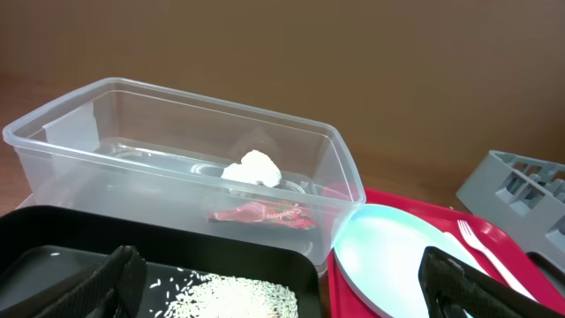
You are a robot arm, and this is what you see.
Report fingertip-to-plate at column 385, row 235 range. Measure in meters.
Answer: 0.331 m
